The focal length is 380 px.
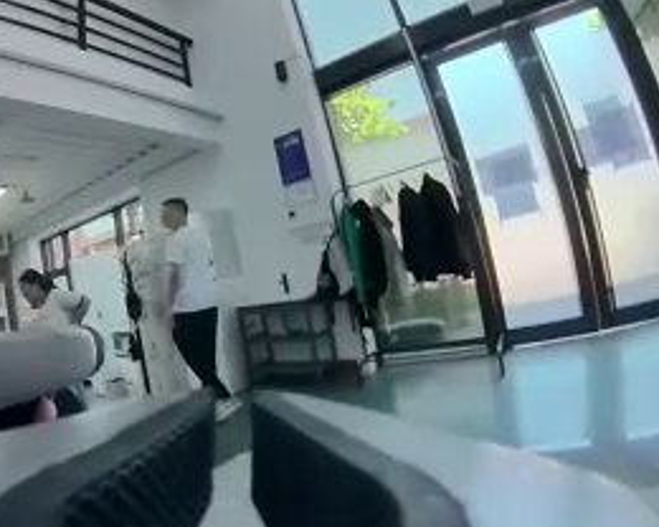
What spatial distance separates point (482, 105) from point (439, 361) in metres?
2.004

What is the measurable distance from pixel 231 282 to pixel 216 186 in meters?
0.945

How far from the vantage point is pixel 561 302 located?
2803mm

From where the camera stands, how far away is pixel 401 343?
128.94 inches

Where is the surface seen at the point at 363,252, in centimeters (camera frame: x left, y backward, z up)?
(-24.3, -275.3, 7.8)

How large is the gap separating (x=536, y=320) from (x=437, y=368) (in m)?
0.829

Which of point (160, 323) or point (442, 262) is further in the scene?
point (160, 323)

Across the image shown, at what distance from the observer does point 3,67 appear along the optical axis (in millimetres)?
1609

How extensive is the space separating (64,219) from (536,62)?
19.046ft

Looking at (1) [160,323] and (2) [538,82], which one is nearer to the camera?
(2) [538,82]

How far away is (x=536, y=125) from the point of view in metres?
2.695

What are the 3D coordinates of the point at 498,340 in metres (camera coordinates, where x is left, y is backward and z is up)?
(-1.242, -2.841, -0.579)

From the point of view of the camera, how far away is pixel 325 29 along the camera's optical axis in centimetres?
318.2

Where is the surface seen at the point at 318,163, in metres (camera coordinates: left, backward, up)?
(0.077, -3.059, 0.811)

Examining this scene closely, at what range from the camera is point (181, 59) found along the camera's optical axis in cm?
334.1

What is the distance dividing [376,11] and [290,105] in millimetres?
1166

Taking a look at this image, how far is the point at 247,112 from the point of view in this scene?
10.717 ft

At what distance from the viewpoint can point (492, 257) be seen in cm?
294.6

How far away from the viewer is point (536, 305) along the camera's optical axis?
287.7cm

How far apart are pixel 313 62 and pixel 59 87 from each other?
2.225 meters

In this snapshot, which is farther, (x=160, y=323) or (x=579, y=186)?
(x=160, y=323)
